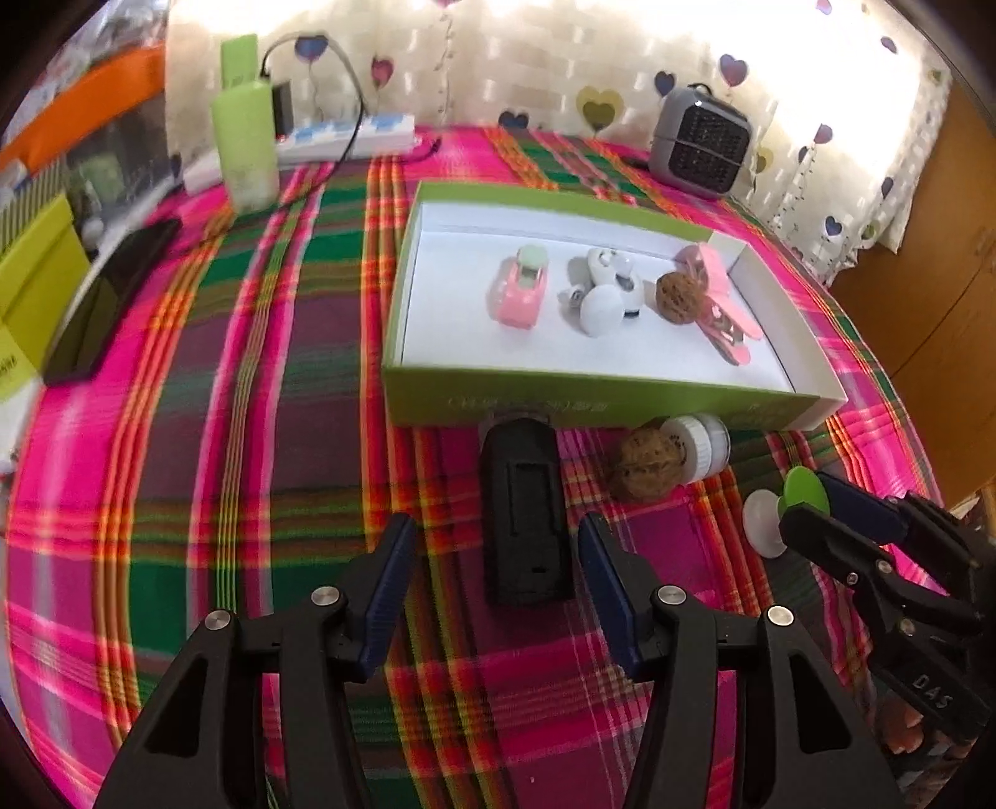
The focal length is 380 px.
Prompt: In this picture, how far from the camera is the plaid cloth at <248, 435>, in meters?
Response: Approx. 0.133 m

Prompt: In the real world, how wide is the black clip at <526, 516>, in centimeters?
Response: Approx. 2.7 cm

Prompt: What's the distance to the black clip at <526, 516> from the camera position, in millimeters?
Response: Approx. 115 mm

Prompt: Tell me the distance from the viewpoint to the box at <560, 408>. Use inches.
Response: Approx. 5.5 in

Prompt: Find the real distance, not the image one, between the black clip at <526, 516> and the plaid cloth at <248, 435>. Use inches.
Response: Approx. 4.5 in

